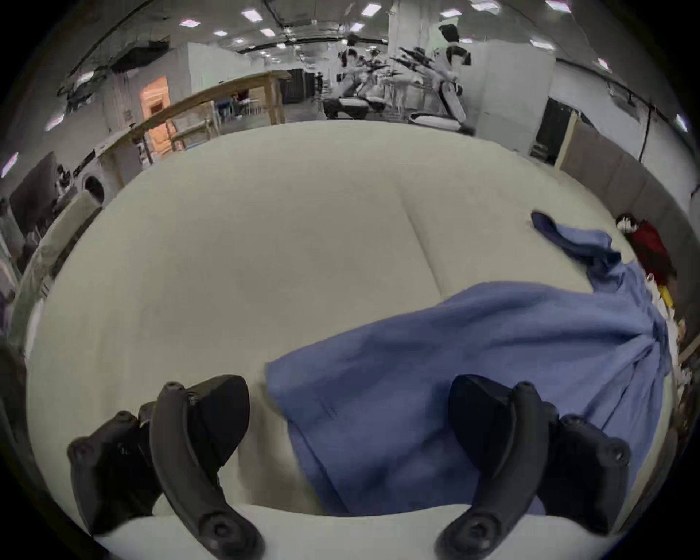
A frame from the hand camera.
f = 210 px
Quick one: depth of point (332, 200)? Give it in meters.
0.198 metres
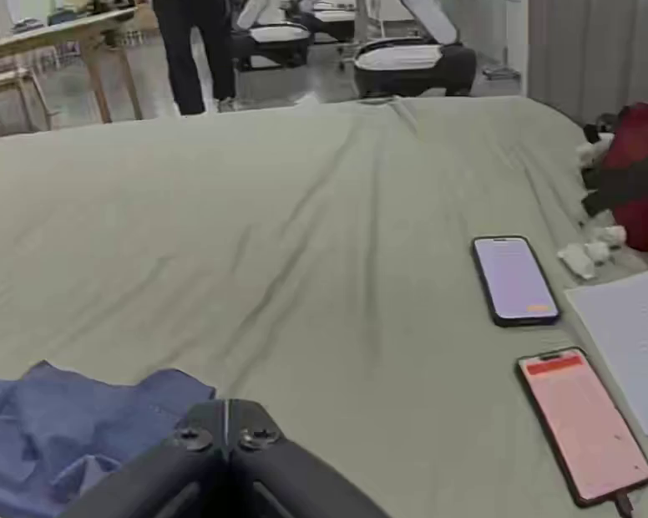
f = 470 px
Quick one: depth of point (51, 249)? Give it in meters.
0.650 metres
